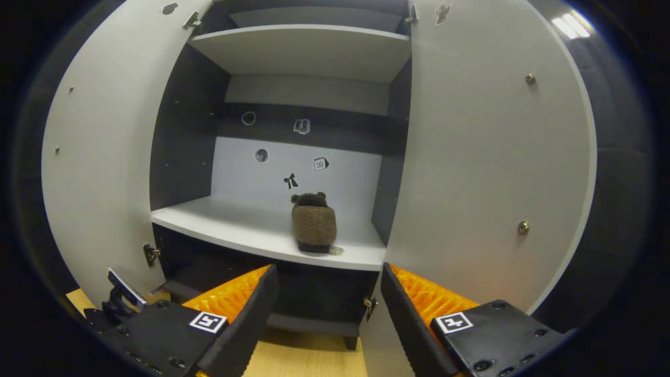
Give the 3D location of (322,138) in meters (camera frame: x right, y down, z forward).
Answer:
(-0.033, -0.151, 0.555)

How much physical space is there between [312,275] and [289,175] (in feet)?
1.041

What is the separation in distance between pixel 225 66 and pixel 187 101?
175mm

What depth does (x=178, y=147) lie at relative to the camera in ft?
1.253

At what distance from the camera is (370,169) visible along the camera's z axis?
56.9 centimetres

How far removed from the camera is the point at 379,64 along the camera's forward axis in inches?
15.73

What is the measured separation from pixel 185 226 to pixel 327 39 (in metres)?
0.485

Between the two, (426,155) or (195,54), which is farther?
(195,54)

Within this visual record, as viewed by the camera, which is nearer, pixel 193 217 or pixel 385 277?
pixel 385 277

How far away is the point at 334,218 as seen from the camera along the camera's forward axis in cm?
34.6

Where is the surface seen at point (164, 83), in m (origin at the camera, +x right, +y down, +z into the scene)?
(-0.333, -0.228, 0.262)

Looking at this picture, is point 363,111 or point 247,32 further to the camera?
point 363,111

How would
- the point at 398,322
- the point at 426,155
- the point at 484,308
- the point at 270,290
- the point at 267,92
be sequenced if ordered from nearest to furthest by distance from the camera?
the point at 484,308, the point at 398,322, the point at 270,290, the point at 426,155, the point at 267,92

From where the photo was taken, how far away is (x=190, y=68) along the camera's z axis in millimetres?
323

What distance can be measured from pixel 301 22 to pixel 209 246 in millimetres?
774

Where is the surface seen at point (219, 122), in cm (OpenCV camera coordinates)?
(-34.4, -22.1, 53.6)

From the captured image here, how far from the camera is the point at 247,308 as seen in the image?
84 millimetres

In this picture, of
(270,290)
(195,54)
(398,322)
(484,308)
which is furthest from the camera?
(195,54)

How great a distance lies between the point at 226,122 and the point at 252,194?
10.10 inches

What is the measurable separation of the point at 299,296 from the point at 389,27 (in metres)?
0.779

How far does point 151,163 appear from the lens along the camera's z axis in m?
0.298

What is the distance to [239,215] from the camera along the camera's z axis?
18.65 inches

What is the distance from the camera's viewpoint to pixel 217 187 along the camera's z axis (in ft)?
1.888
